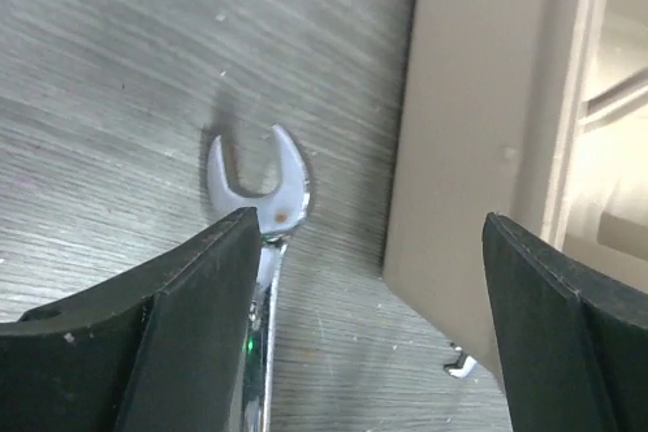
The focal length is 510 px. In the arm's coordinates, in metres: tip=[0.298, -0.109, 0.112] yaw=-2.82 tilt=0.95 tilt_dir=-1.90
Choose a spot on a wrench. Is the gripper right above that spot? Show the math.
Wrench: pixel (283, 207)
Spot straight below the gripper: (232, 173)
Offset right in the image ~ 0.018 m
Offset up in the image ~ -0.015 m
Image right, in the arm's axes = (cos(yaw), sin(yaw)) = (cos(-2.82), sin(-2.82)) = (-0.949, -0.316)
Image up, in the arm's axes = (-sin(yaw), cos(yaw)) = (0.316, -0.949)
Move = offset right * image right + offset up * image up = 0.018 * (-0.949, -0.316) + (-0.015) * (0.316, -0.949) = (-0.022, 0.009) m
Goal = tip + move = (0.298, -0.109) + (-0.022, 0.009) = (0.276, -0.100) m
Distance to move = sqrt((-0.022)**2 + 0.009**2) = 0.024 m
Lined up (within 0.02 m)? 0.024 >= 0.02, so no
